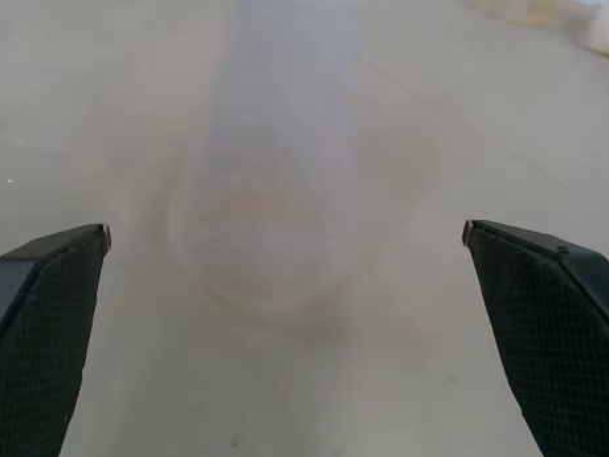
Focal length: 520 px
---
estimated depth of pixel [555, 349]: 7.7 centimeters
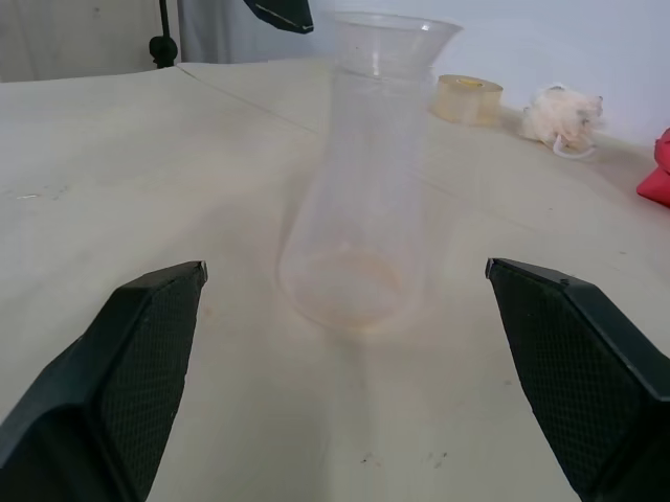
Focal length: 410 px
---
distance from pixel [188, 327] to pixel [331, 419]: 12.4 centimeters
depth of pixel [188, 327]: 8.9 centimeters
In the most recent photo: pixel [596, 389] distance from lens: 6.4 centimeters
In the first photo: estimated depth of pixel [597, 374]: 6.9 centimeters
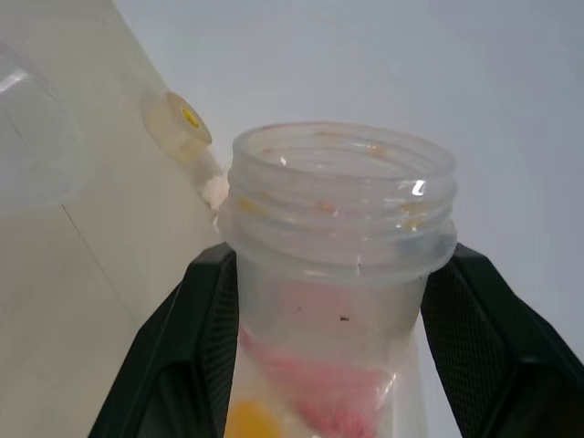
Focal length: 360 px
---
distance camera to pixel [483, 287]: 6.8 centimeters
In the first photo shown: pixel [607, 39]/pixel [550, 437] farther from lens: Pixel [607, 39]
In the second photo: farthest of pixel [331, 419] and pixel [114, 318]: Pixel [331, 419]
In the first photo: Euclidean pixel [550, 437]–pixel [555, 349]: 1.3 centimeters
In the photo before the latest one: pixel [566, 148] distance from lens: 56.5 centimeters
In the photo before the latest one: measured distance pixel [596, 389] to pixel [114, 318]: 7.8 centimeters
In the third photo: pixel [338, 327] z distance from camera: 8.0 centimeters
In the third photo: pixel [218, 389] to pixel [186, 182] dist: 47.1 centimeters
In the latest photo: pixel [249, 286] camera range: 8.0 centimeters
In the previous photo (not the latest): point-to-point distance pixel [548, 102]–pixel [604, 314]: 61.3 centimeters
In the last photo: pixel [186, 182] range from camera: 51.2 centimeters
